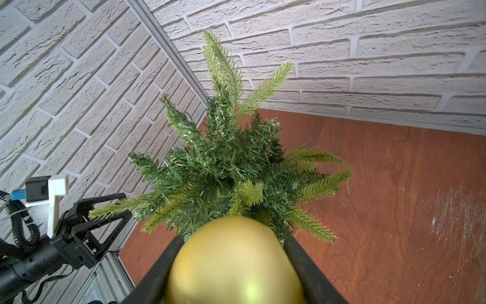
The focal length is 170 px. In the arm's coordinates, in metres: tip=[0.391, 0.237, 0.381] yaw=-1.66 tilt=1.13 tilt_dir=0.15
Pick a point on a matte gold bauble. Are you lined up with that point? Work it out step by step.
Matte gold bauble: pixel (233, 263)
Going straight down, the gripper lands at: (236, 246)
Error right in the image: about 0.014 m
Error up in the image: about -0.009 m
Image right, in the arm's axes = (cos(yaw), sin(yaw)) = (cos(-1.66), sin(-1.66)) = (-0.089, -0.996)
Image up, in the arm's axes = (-sin(yaw), cos(yaw)) = (0.996, -0.089)
Move = error right * image right + error up * image up = 0.014 * (-0.089, -0.996) + (-0.009) * (0.996, -0.089) = (-0.010, -0.013) m
New position = tip + move = (0.391, 0.237) + (-0.010, -0.013) = (0.381, 0.224) m
Length of the move = sqrt((-0.010)^2 + (-0.013)^2) = 0.016 m
Lined up (within 0.02 m)? 0.016 < 0.02, so yes
